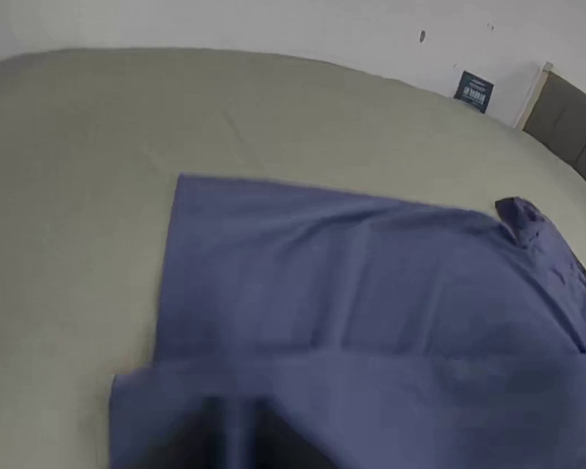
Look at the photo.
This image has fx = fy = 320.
distance camera the spot at <309, 49>
Measure in meters. Tell me briefly.
Answer: Estimated at 0.940 m.
depth of the spot at <296, 239>
Measure in meters. Tell me briefly.
Answer: About 0.269 m from the camera.
How much deeper does the spot at <419, 30> sit in the image than the spot at <37, 417> in meters? Tell me briefly.
Answer: 0.794 m.
Depth-wise, which is further back, the spot at <10, 354> or the spot at <475, 87>? Tell me briefly.
Answer: The spot at <475, 87>.
Find the distance between the spot at <296, 239> and the spot at <37, 417>. Measure in meters. Answer in a sentence.
Answer: That's roughly 0.236 m.
How far off is the spot at <475, 87> from the spot at <309, 49> in meters? Tell me briefly.
Answer: approx 0.695 m
How far away does the spot at <38, 424> sit from the point where this was shot in meters? Answer in a sentence.
Answer: It's roughly 0.123 m from the lens.
